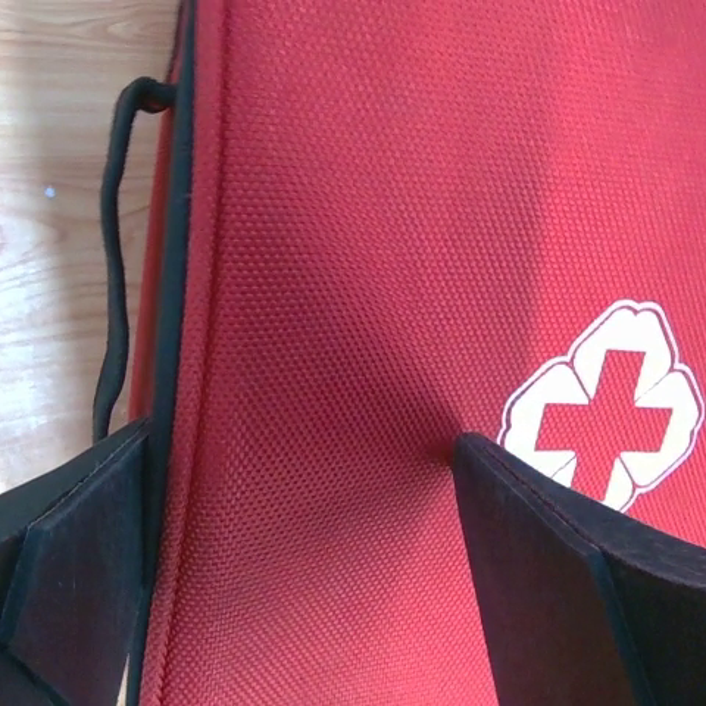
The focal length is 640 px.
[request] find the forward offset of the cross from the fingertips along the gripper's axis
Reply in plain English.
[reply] Along the gripper's pointing direction, the cross lies ahead of the fingertips by 1.6 cm.
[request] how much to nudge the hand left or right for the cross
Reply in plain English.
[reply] The side-to-side move that centers the gripper on the cross is 8.0 cm right.
